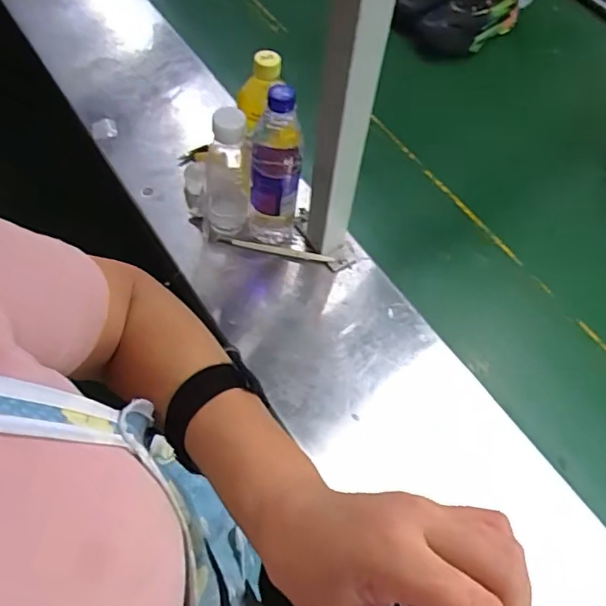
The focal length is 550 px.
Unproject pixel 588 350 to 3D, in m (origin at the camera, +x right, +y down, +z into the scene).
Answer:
(0.386, 0.064, 0.752)

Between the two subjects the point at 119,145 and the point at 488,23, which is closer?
the point at 119,145

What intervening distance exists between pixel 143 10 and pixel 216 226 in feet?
1.887

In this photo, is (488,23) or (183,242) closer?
(183,242)

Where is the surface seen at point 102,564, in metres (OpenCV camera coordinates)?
(-0.076, 0.099, 0.211)

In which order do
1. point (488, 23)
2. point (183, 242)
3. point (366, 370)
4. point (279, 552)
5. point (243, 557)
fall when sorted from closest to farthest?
point (279, 552)
point (243, 557)
point (366, 370)
point (183, 242)
point (488, 23)

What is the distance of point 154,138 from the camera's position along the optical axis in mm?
850

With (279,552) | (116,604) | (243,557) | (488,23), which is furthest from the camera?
(488,23)

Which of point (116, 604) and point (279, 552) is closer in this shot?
point (116, 604)

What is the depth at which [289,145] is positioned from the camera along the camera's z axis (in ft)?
2.141

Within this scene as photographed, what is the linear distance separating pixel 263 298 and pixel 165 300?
1.192 ft

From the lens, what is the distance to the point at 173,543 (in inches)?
9.53

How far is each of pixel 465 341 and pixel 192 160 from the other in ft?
1.566

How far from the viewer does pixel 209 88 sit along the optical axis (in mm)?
907

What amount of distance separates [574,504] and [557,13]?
3.144 feet

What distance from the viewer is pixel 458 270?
2.685 feet

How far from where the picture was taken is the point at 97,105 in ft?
2.873

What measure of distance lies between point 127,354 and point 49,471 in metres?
0.122

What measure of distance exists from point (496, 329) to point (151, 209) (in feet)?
1.703

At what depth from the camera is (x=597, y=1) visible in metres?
1.121

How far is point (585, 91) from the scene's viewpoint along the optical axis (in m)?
1.111

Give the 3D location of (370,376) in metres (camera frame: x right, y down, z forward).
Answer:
(0.082, 0.090, 0.679)

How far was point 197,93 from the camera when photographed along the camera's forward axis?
0.910 m
